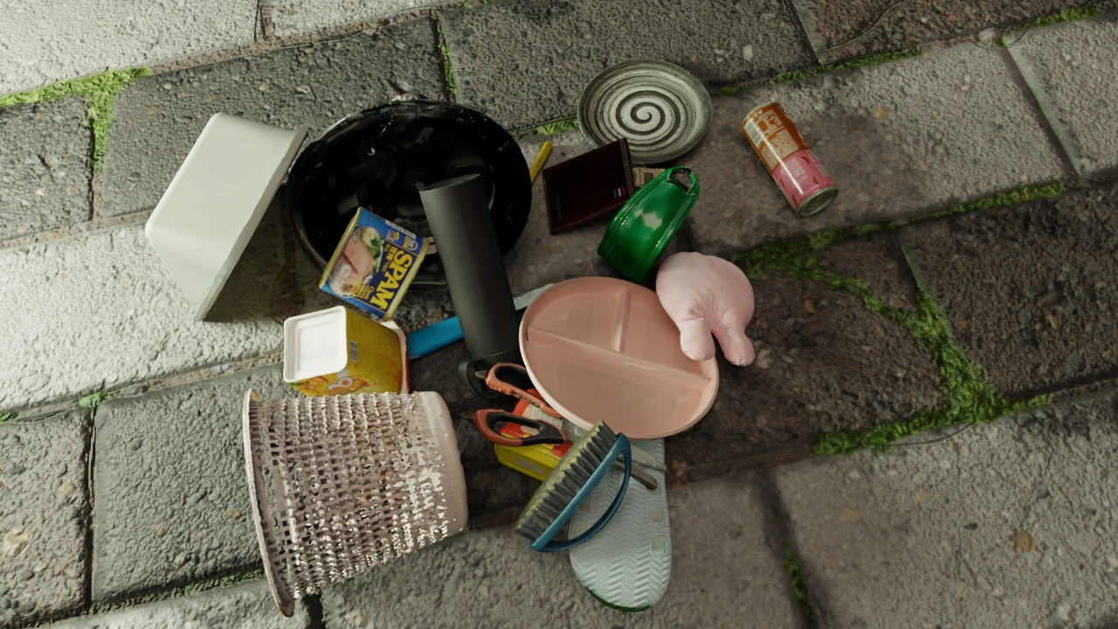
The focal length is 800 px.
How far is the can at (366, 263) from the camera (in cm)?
87.2
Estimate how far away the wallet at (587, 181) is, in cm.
100.8
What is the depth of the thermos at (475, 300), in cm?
87.8
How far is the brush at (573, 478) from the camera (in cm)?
78.2
